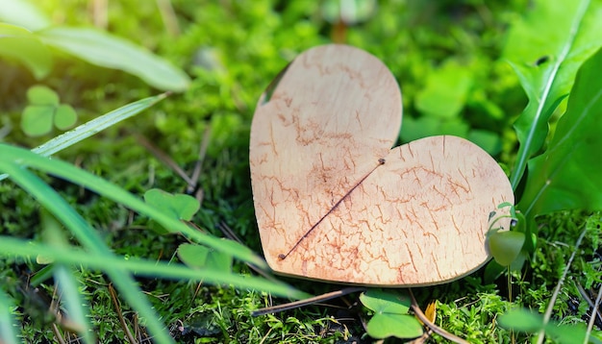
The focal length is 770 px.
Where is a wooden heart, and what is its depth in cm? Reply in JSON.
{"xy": [363, 180], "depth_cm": 18.3}
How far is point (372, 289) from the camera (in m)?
0.18
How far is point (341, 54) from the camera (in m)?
0.20
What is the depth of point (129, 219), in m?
0.20
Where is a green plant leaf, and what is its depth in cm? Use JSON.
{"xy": [115, 56], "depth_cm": 21.9}
